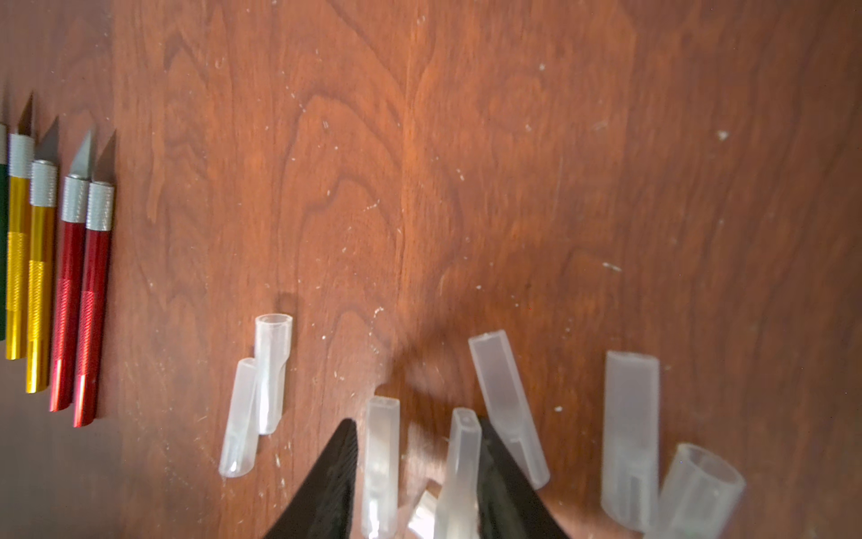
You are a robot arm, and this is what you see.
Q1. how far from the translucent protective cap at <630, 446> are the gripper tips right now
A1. 0.060 metres

